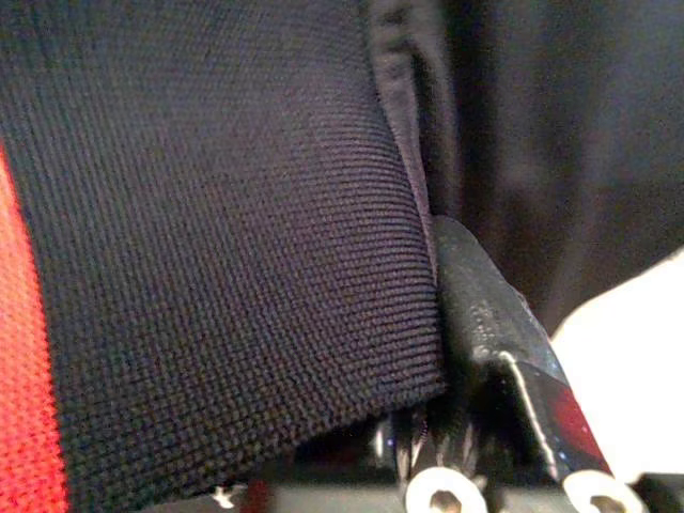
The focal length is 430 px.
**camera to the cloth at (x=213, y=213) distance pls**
Estimated at 5.7cm.

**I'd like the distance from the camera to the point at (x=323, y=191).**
The depth is 6.4cm.

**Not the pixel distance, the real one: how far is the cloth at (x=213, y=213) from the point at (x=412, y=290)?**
It's about 3.0cm.

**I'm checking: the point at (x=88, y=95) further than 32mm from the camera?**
Yep

